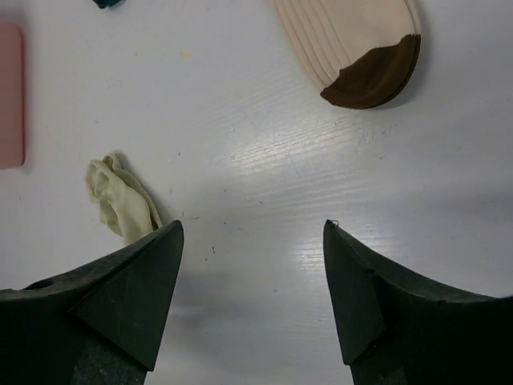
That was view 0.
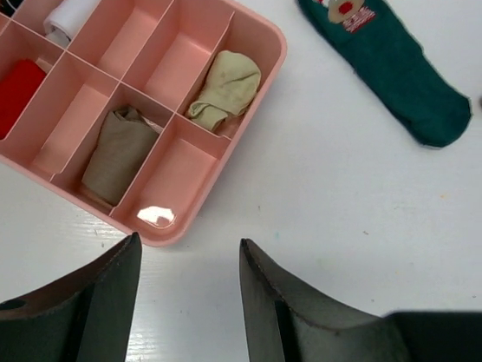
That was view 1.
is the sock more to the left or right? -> Right.
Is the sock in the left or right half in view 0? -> Right.
